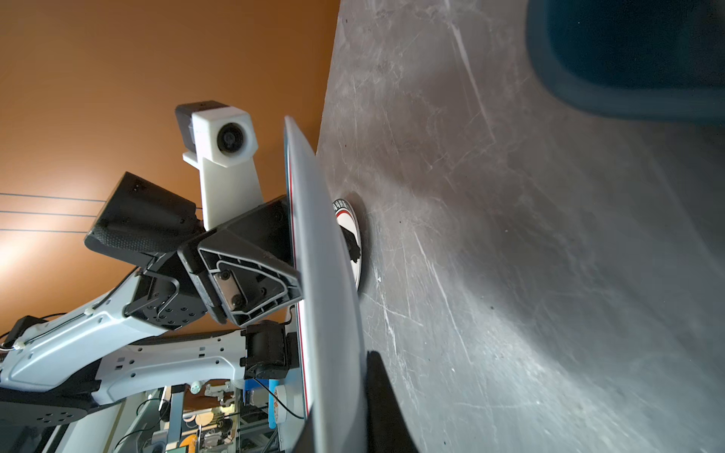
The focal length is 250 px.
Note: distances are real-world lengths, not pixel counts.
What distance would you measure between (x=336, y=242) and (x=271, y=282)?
90mm

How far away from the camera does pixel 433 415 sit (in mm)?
236

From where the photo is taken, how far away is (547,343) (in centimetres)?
15.7

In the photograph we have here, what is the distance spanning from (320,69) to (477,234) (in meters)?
0.559

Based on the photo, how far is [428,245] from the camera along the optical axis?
25.7 centimetres

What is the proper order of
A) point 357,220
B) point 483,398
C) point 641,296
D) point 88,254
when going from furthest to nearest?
point 88,254 → point 357,220 → point 483,398 → point 641,296

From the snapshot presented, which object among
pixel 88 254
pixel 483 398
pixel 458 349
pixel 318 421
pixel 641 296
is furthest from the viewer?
pixel 88 254

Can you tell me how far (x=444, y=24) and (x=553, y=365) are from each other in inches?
11.31

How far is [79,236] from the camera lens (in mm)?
566

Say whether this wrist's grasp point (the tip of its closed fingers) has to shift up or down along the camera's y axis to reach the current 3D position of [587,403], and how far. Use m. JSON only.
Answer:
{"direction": "down", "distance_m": 0.044}

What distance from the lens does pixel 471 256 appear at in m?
0.211

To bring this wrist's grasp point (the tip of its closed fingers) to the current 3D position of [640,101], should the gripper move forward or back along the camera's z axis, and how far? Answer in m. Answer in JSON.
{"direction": "back", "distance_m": 0.020}

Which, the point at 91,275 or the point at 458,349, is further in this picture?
the point at 91,275

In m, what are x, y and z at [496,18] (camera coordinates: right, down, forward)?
(0.114, -0.151, 0.204)

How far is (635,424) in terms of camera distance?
0.401 feet

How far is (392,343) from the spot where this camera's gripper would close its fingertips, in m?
0.230

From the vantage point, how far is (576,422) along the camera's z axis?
0.468 ft

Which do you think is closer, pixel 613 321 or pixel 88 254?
pixel 613 321

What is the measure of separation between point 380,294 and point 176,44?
60.0cm

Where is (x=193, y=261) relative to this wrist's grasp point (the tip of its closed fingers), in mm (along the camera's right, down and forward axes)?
(-109, -24, 80)

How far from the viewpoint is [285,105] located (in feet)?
2.002

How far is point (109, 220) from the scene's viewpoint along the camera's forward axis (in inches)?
7.66

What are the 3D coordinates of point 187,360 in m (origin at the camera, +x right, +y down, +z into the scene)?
(-0.263, 0.209, 0.401)

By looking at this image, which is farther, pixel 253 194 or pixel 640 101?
pixel 253 194

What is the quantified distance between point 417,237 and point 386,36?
0.903 feet

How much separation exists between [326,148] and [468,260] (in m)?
0.437

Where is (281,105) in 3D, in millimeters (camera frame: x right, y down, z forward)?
(-175, -254, 607)
